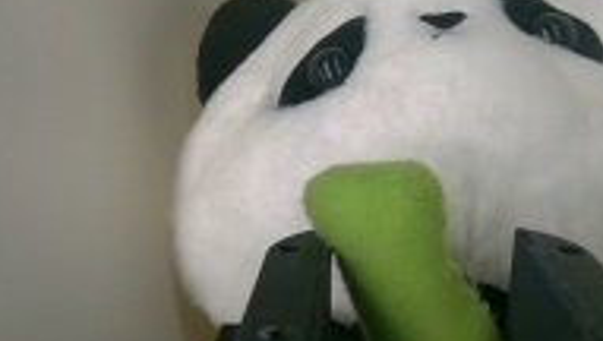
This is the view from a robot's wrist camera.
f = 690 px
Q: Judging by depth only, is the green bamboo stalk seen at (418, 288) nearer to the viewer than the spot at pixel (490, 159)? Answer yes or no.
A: Yes
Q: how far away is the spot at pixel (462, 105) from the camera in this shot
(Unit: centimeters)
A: 13.4cm
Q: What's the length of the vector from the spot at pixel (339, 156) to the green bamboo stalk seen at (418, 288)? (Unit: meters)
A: 0.050m
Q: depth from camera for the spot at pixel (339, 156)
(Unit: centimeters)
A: 13.8cm
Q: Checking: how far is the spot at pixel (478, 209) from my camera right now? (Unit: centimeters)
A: 11.7cm
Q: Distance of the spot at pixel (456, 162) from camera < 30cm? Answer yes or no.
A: Yes
